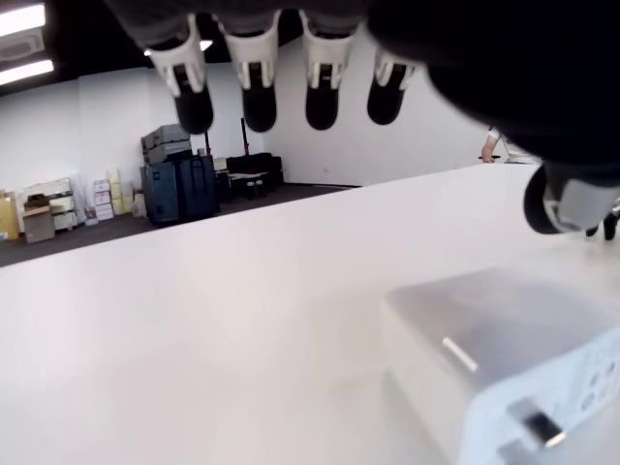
- depth to point (529,357): 72 millimeters
- est. distance point (549,409) to point (530,360): 16 millimeters
- camera range to point (524,441): 71 millimeters
- point (530,360) depth (from camera): 70 millimeters
- distance point (549,377) to point (529,357): 7 millimeters
- farther from camera (point (549,377) vs point (416,417)): point (416,417)
